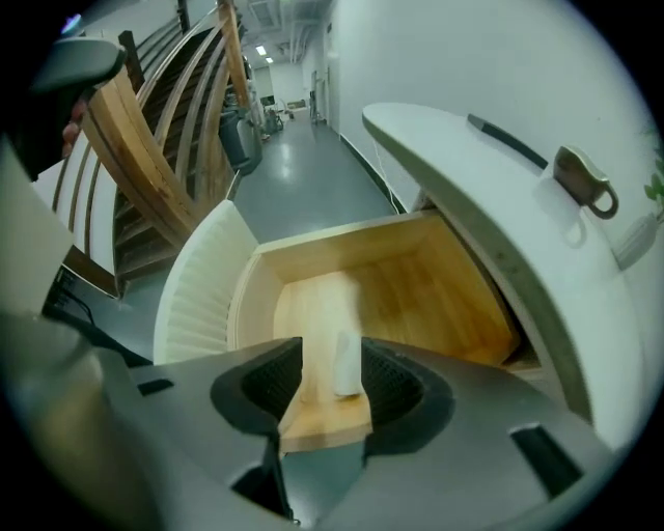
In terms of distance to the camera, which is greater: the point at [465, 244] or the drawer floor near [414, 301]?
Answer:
the drawer floor near [414, 301]
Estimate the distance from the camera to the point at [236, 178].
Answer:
131.4 cm
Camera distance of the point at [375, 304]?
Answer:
24.4 cm
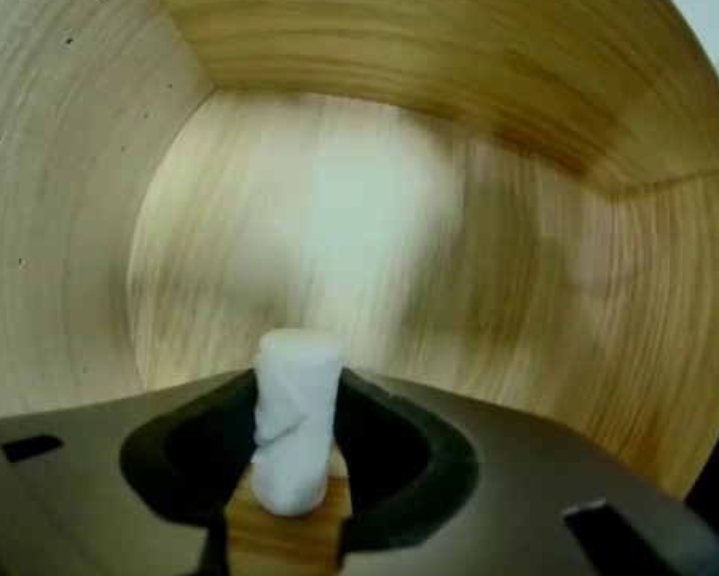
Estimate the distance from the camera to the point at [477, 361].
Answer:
11.9 cm
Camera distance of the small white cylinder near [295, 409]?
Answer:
9.4 cm
